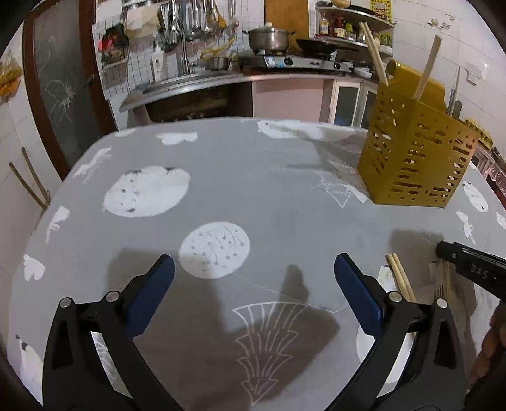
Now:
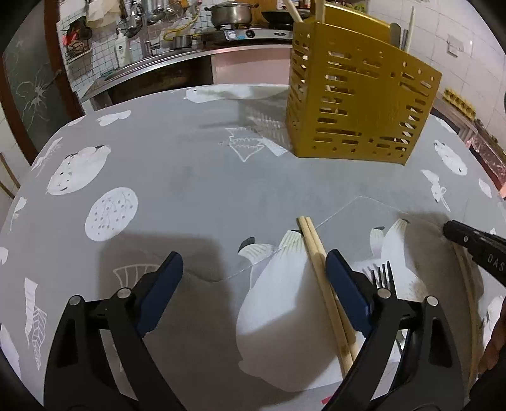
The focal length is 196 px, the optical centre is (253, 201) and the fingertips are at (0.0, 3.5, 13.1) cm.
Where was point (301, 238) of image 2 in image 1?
[390, 271]
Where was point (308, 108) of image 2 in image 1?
[392, 167]
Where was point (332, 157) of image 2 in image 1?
[398, 204]
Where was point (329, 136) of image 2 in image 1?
[401, 188]
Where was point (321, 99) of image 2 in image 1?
[403, 160]
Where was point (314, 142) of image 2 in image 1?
[390, 192]
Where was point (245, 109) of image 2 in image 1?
[322, 152]
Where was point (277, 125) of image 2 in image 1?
[352, 171]
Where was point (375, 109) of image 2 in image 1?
[434, 167]
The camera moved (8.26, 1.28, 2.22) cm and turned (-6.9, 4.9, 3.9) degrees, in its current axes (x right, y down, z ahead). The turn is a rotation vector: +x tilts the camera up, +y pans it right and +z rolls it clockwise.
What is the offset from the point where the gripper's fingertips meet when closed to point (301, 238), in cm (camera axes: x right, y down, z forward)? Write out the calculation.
Match in image 1: (390, 271)
Lens distortion: too large to triangulate
Depth by eye ≈ 13.1 cm
Right of the camera = (x − centre x) × depth / focal length = (301 − 253) × 13.1 / 196 = 3.2 cm
Down from the camera = (y − centre y) × depth / focal length = (238 − 201) × 13.1 / 196 = 2.5 cm
Offset = (right, down, depth) − fingertips = (3.2, 2.5, 13.1) − (0.0, 3.5, 13.1) = (3.2, -1.0, 0.0) cm
Between the fingers? maybe
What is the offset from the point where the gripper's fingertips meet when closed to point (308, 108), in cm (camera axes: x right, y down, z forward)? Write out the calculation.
Match in image 1: (392, 167)
Lens distortion: too large to triangulate
Depth by eye ≈ 14.7 cm
Right of the camera ≈ 4.7 cm
Down from the camera ≈ -7.8 cm
Offset = (right, down, depth) − fingertips = (4.7, -7.8, 14.7) − (0.0, 3.5, 13.1) = (4.7, -11.3, 1.6) cm
Between the fingers? no
